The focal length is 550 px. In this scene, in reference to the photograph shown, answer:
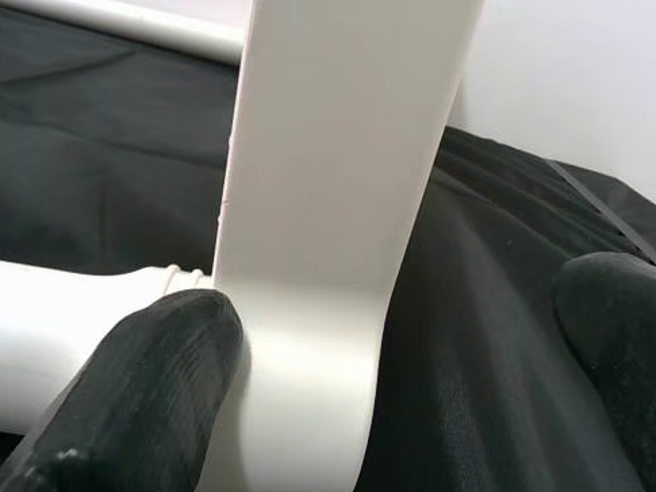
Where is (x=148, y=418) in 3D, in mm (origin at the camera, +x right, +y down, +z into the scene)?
(-20, 20, 63)

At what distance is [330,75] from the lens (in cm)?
8.5

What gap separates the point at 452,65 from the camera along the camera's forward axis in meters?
0.085

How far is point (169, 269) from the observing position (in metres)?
0.117

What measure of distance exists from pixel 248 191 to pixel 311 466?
50mm

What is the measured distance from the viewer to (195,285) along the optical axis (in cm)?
11.2

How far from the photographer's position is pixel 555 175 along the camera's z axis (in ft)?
1.700

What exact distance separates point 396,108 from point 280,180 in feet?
0.074

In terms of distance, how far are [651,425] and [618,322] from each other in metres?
0.014

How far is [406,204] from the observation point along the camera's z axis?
0.096 m

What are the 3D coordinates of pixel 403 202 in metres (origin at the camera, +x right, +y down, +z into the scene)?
(0.013, -0.008, 0.096)

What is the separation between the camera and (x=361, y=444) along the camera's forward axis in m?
0.103

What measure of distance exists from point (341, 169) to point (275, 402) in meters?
0.043

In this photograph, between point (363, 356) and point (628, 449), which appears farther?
point (363, 356)

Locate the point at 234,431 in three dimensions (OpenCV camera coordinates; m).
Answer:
(-0.016, 0.033, 0.097)

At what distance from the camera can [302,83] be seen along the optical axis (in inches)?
3.36

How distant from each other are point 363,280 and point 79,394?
55 mm

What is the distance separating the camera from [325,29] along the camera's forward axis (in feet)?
0.269
